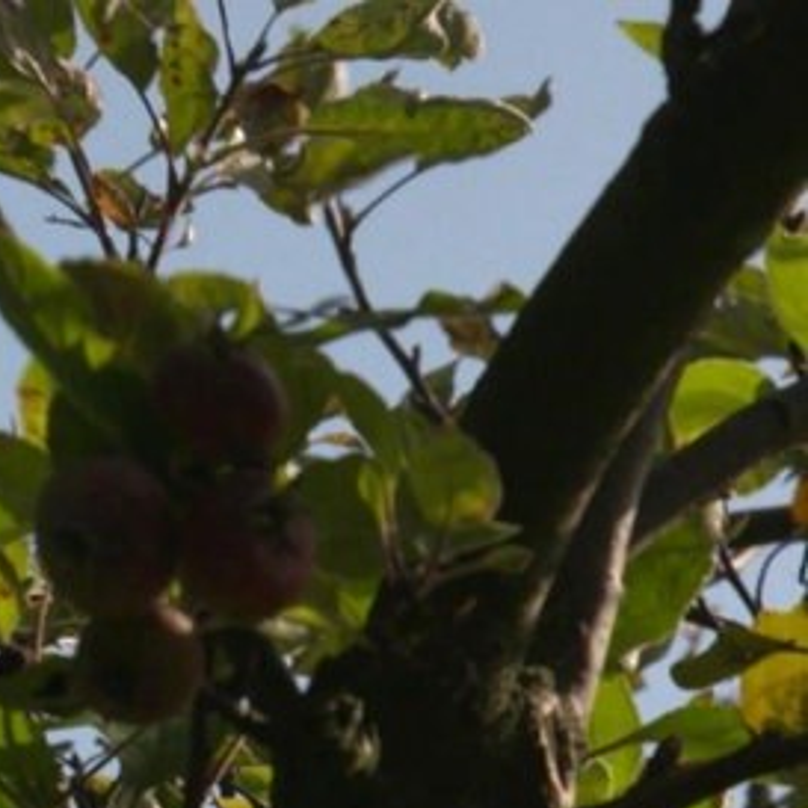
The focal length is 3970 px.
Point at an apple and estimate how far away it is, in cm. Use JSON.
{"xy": [108, 534], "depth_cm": 113.0}
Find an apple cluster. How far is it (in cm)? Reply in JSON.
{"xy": [176, 534], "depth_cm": 115.9}
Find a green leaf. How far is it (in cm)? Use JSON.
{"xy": [386, 140], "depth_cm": 161.6}
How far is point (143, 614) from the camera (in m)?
1.162
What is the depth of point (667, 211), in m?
1.275
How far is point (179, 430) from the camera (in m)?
1.158
